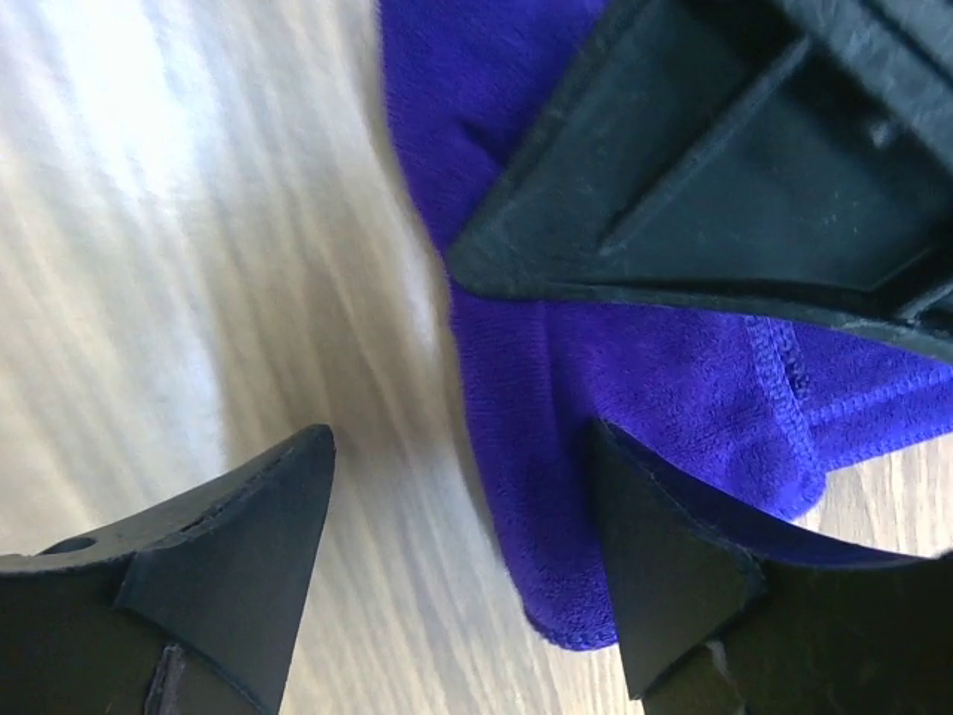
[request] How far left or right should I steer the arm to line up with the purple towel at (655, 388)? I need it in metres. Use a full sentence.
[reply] In the left-right direction, the purple towel at (655, 388) is displaced from the claw by 0.051 m right.
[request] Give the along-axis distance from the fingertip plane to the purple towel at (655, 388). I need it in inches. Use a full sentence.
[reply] Depth-wise, along the approach, the purple towel at (655, 388) lies in front of the fingers by 0.5 in.
